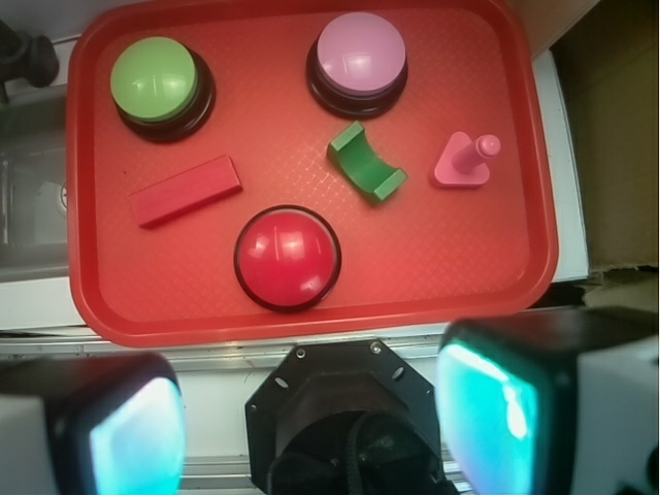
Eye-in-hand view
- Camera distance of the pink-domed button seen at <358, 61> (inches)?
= 10.3
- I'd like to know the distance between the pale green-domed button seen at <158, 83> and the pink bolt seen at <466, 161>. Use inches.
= 10.0
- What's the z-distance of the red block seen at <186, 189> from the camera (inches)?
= 10.8
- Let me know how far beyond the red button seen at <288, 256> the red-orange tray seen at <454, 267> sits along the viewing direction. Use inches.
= 1.5
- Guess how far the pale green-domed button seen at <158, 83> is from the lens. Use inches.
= 10.2
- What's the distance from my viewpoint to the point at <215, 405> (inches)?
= 11.1
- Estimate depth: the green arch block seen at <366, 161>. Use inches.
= 11.1
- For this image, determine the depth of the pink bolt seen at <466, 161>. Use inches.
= 10.7
